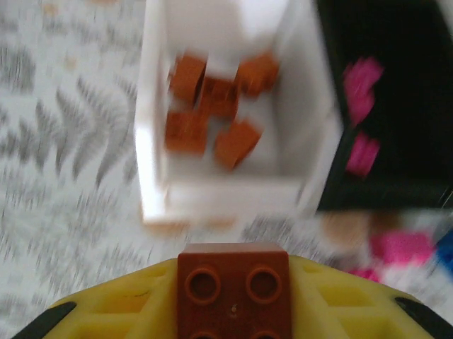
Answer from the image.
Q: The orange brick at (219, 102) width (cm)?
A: 3.1
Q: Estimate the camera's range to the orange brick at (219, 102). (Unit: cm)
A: 22.9
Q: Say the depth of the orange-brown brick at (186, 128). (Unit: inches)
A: 8.4
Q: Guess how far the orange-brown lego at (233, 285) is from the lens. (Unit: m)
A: 0.076
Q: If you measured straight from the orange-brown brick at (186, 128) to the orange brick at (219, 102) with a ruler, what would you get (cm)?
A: 3.9
